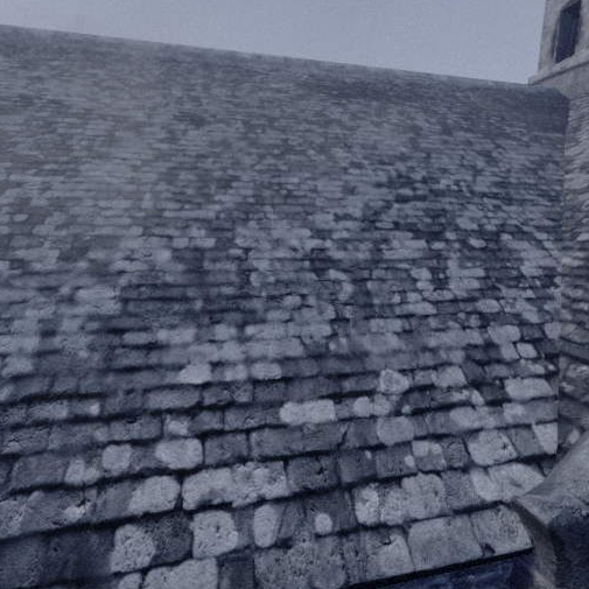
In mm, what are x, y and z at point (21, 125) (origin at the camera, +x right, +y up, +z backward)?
(-4055, 2516, -5443)

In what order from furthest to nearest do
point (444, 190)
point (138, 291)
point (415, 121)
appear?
point (415, 121) > point (444, 190) > point (138, 291)

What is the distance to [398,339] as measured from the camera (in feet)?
14.1

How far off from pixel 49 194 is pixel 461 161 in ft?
21.7

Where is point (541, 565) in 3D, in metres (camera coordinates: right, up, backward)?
(2.11, -2.31, -3.27)

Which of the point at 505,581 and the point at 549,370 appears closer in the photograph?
the point at 505,581

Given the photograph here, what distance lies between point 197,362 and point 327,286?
1774 millimetres

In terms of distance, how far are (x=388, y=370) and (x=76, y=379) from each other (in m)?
3.07

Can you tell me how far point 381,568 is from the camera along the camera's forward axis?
2982mm

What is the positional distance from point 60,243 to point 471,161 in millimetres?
6774

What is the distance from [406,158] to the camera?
258 inches

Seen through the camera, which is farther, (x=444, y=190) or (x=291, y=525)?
(x=444, y=190)

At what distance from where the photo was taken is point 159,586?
269 centimetres

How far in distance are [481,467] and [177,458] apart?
281 centimetres

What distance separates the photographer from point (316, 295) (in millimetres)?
4442

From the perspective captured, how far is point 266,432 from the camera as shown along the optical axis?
11.3 ft

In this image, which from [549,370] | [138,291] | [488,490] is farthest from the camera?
[549,370]

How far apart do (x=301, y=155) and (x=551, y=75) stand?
28.6ft

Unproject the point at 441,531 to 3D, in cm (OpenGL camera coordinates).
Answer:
(124, -200, -322)

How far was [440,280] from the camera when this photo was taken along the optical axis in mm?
4950

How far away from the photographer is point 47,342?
3.56 m

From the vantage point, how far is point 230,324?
4013 mm
